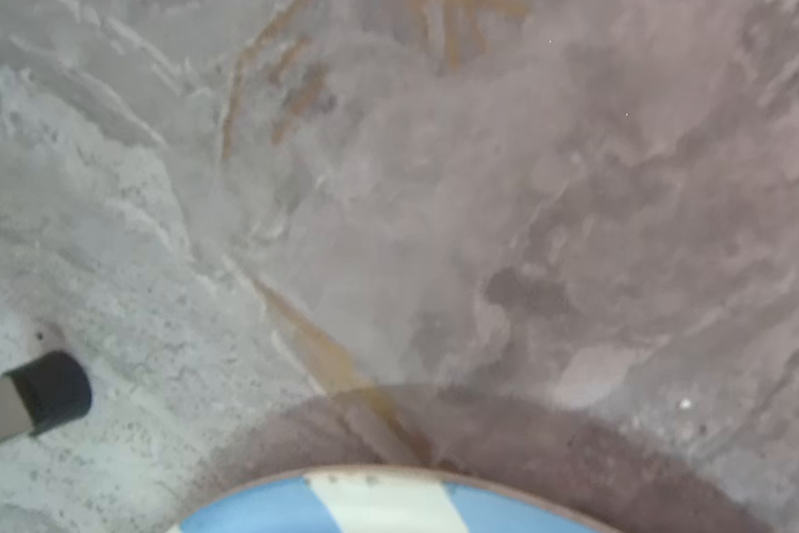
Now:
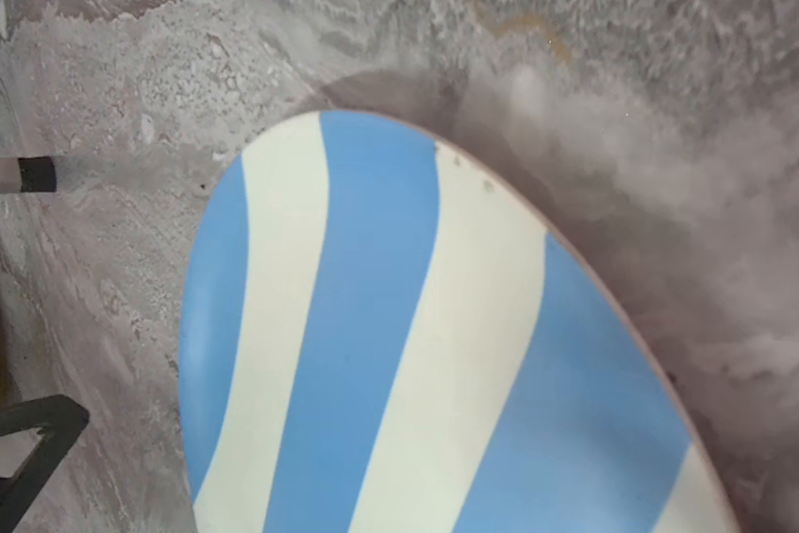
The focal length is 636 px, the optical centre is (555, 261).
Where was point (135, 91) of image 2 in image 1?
out of view
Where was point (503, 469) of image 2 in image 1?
out of view
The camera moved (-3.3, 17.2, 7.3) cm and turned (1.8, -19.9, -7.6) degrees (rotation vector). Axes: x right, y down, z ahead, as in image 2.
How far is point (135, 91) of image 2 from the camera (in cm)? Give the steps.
In image 1: out of view, so can't triangulate
Estimated depth ≈ 22.7 cm
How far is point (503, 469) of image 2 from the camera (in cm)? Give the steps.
In image 1: out of view, so can't triangulate
Estimated depth ≈ 12.2 cm
